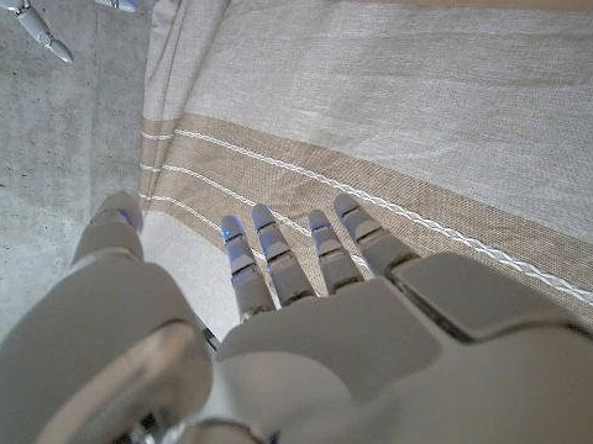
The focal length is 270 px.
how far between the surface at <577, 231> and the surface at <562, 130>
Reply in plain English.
The segment joining the surface at <577, 231> and the surface at <562, 130> has a length of 11.4 centimetres.
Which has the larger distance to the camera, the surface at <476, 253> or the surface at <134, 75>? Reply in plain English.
Of the surface at <476, 253> and the surface at <134, 75>, the one farther from the camera is the surface at <134, 75>.
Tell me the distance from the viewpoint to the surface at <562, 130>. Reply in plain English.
The surface at <562, 130> sits 37.6 centimetres from the camera.
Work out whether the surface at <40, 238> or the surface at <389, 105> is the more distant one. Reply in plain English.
Depth comparison of the surface at <40, 238> and the surface at <389, 105>: the farther is the surface at <40, 238>.
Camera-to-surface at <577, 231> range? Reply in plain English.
The surface at <577, 231> appears at a camera distance of 37.1 centimetres.
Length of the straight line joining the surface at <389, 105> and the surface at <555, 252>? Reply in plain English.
The surface at <389, 105> and the surface at <555, 252> sit about 28.9 centimetres from each other.
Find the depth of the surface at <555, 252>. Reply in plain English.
The depth of the surface at <555, 252> is 38.3 centimetres.
